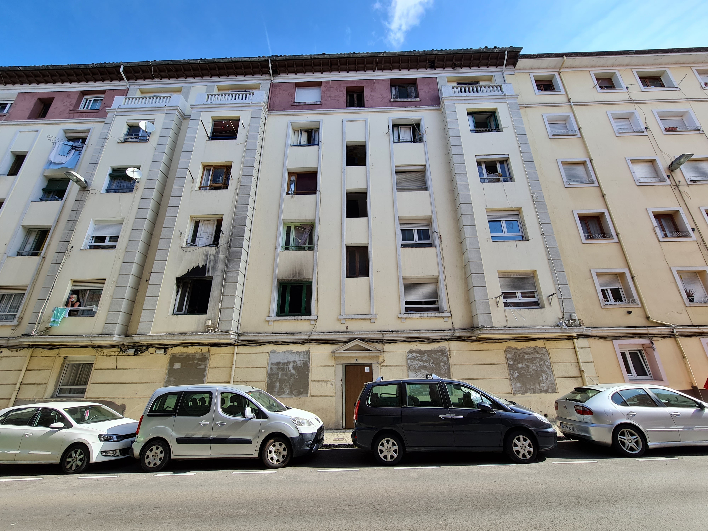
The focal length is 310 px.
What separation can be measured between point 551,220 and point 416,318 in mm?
7243

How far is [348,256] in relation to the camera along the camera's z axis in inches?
487

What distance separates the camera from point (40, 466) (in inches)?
282

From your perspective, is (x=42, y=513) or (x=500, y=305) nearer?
(x=42, y=513)

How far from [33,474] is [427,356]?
10295 mm

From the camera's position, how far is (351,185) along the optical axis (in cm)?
1341

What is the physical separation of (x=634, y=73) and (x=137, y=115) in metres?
25.4

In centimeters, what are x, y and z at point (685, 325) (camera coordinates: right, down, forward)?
(1187, 214, 1093)

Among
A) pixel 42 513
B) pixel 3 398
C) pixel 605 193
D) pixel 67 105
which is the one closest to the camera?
pixel 42 513

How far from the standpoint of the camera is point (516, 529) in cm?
354

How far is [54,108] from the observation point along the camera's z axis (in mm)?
16125

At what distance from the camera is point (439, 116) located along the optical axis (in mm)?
14977

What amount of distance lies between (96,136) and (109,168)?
288 cm

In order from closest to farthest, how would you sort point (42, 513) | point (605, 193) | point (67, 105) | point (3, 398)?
point (42, 513)
point (3, 398)
point (605, 193)
point (67, 105)

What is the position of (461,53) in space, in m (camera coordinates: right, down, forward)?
(5.50, -10.86, 15.68)

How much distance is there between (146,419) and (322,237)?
797 centimetres

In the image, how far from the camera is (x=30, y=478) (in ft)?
20.1

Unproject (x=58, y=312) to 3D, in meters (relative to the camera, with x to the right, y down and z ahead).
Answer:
(-10.57, 1.67, 10.91)

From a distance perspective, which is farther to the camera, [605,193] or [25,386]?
[605,193]

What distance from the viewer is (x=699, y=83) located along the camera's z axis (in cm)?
1559

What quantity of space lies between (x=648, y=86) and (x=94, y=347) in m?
27.9

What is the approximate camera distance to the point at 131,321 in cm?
1135

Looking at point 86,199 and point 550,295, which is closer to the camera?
point 550,295
